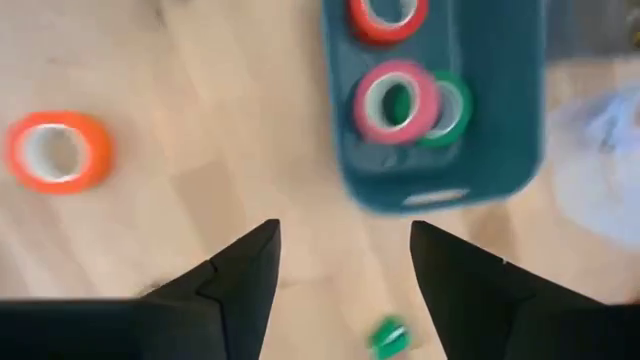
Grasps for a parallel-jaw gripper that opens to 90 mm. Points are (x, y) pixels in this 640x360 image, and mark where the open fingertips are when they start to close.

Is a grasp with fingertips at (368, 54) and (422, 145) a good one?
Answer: Yes

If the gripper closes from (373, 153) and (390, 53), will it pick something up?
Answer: Yes

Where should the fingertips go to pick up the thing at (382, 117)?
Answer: [[379, 52], [401, 155]]

